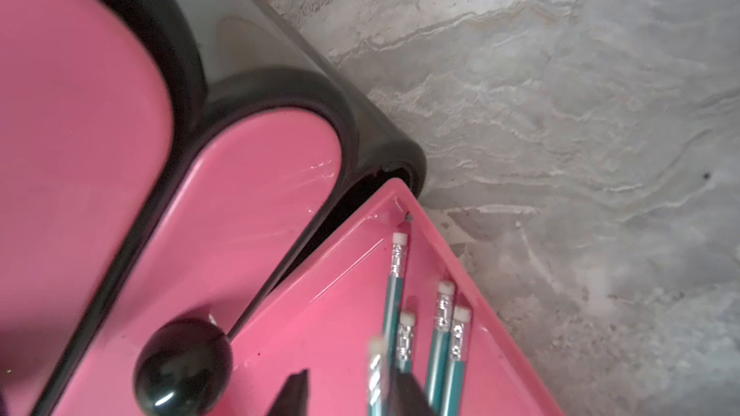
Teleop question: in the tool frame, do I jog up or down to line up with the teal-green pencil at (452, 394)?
down
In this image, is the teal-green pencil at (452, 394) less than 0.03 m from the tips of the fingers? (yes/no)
no
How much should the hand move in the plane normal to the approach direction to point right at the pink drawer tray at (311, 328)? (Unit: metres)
left 0.025 m and down 0.051 m
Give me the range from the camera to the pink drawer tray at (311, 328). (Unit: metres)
0.182 m
